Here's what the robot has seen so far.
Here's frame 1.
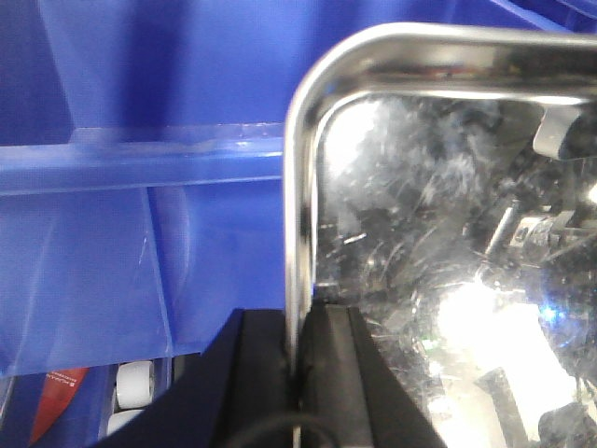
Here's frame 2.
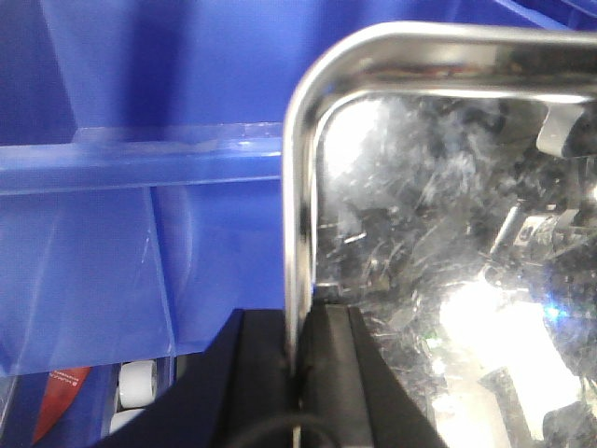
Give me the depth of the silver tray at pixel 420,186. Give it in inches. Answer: 5.4 inches
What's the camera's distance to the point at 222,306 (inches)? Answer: 11.3 inches
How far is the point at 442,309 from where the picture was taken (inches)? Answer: 5.8 inches
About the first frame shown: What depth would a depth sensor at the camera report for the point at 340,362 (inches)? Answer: 3.5 inches
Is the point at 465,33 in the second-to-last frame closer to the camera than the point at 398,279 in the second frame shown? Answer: yes
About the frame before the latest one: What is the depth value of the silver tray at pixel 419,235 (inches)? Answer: 5.7 inches
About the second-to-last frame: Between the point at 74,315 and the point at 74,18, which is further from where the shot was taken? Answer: the point at 74,18
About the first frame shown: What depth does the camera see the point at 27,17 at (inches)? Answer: 15.6 inches
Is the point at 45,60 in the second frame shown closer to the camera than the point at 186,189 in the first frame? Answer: no
